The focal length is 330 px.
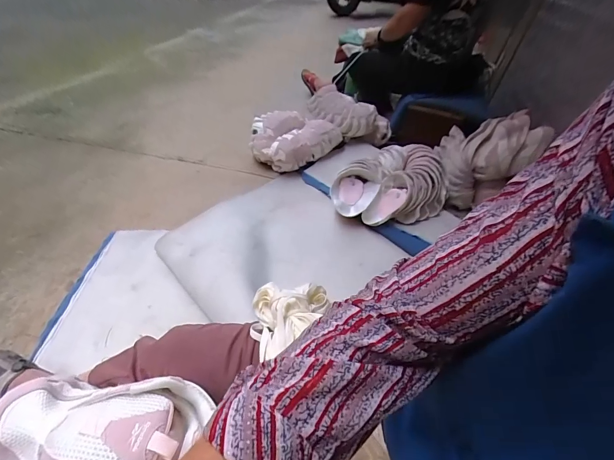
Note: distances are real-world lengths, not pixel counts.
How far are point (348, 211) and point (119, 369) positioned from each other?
82.6 cm

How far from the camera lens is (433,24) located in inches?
50.98

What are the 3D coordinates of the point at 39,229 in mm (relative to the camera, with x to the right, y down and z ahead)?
(-816, -1, 1019)

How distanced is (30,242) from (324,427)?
3.772ft

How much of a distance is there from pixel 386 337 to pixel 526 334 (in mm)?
74

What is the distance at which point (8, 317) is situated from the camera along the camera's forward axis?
817mm

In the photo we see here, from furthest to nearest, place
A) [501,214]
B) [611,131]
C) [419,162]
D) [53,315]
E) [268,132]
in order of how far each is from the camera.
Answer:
[268,132] → [419,162] → [53,315] → [501,214] → [611,131]

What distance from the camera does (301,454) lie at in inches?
6.55

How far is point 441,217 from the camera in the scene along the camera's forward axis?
1.243m

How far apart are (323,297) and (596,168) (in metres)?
0.343

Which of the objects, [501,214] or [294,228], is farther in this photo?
[294,228]

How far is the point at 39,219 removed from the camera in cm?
105.2

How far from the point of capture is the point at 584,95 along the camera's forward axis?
1239 millimetres

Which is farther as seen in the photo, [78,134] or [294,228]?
[78,134]

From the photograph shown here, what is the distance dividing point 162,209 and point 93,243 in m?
0.277

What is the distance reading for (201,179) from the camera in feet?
4.590

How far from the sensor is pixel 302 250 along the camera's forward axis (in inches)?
41.54

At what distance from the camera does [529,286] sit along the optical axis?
0.580 ft

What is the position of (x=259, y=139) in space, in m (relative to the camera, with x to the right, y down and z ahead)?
(-0.208, -0.395, 1.447)

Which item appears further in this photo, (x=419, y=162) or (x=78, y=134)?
(x=78, y=134)

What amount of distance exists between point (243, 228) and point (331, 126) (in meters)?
0.732

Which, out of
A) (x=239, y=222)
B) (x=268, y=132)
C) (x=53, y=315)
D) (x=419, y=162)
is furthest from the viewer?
(x=268, y=132)

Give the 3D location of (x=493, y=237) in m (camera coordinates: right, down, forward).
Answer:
(0.106, 0.004, 0.189)
